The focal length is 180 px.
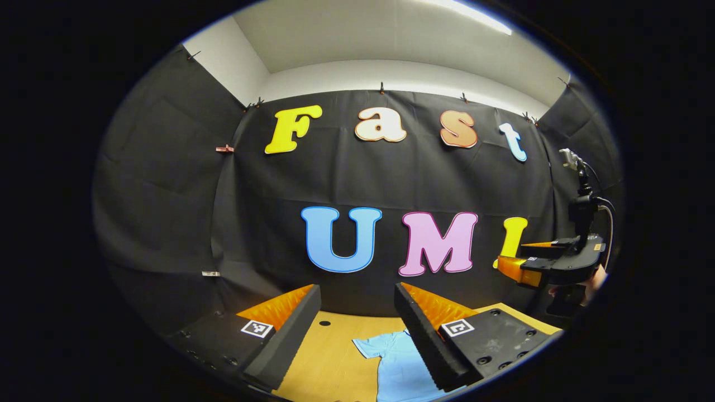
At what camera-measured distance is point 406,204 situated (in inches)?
28.69

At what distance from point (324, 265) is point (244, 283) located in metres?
0.441

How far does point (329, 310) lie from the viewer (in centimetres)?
77.0

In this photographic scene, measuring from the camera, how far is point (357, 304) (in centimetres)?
74.2

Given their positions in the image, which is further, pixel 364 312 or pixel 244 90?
pixel 244 90

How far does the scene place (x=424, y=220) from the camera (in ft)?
2.324

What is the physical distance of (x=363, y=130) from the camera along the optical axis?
0.801 m

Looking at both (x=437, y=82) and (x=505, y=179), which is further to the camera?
(x=437, y=82)

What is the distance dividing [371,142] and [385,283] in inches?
28.38

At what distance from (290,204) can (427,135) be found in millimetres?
732

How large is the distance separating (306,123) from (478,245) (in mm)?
1091

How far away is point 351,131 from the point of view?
803 mm

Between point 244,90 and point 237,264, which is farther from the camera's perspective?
point 244,90

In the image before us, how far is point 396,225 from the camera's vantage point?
28.43 inches

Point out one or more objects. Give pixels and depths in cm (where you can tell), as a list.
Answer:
- clip (224,148): 71.5 cm
- wooden table (329,357)
- light blue polo shirt (397,363)

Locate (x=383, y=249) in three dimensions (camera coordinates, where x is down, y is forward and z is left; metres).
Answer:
(0.210, 0.721, -0.091)

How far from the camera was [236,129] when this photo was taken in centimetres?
82.6

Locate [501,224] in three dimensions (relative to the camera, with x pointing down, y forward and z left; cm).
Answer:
(10.5, 66.8, -67.2)
